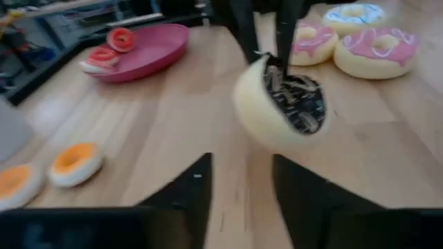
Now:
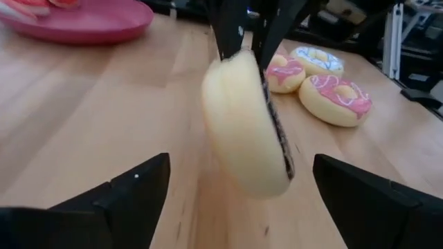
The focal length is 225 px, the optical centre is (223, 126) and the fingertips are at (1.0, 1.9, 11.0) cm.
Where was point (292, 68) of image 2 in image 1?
[321, 36]
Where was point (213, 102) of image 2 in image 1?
[239, 104]
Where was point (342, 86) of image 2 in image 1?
[381, 36]
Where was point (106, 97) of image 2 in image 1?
[170, 111]
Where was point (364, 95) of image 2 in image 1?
[407, 38]
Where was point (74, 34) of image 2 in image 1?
[138, 71]
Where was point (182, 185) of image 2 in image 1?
[235, 164]
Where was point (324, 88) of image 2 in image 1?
[358, 46]
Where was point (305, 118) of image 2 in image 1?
[344, 82]
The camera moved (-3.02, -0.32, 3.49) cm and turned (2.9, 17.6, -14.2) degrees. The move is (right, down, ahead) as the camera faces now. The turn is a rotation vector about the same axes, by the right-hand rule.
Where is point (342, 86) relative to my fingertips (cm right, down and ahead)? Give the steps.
In image 1: (381, 36)
Lens distortion: small
Without the rotation = (381, 36) rotated by (-2.9, -17.6, 14.2) degrees = (305, 88)
Disparity in x = 305 − 342 = -37 px
Pixels from centre = 305 − 223 = 82 px
Depth = (focal length × move right − pixels from centre × move ahead) / disparity = (225 × (-3.02) − 82 × 3.49) / (-37) = (-679.5 − 286.18) / (-37) = -965.68 / (-37) = 26.1 cm
Right of the camera ≈ 14.0 cm
Down from the camera ≈ -4.8 cm
Offset = (right, down, depth) − fingertips = (14.0, -4.8, 26.1) − (1.0, 1.9, 11.0) = (13.0, -6.7, 15.1) cm
Would the fingertips close on that exact spot? no
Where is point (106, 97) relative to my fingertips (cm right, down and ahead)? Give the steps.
In image 1: (170, 111)
Lens distortion: small
Without the rotation = (170, 111) rotated by (-2.9, -17.6, 14.2) degrees = (95, 98)
Disparity in x = 95 − 106 = -11 px
Pixels from centre = 95 − 223 = -128 px
Depth = (focal length × move right − pixels from centre × move ahead) / disparity = (225 × (-3.02) − (-128) × 3.49) / (-11) = (-679.5 − (-446.72)) / (-11) = -232.78 / (-11) = 21.2 cm
Right of the camera = (x − centre x) × depth / focal length = (106 − 223) × 21.2 / 225 = -11.0 cm
Down from the camera = (y − centre y) × depth / focal length = (97 − 126) × 21.2 / 225 = -2.7 cm
Offset = (right, down, depth) − fingertips = (-11.0, -2.7, 21.2) − (1.0, 1.9, 11.0) = (-12.0, -4.6, 10.2) cm
Would the fingertips close on that exact spot? no
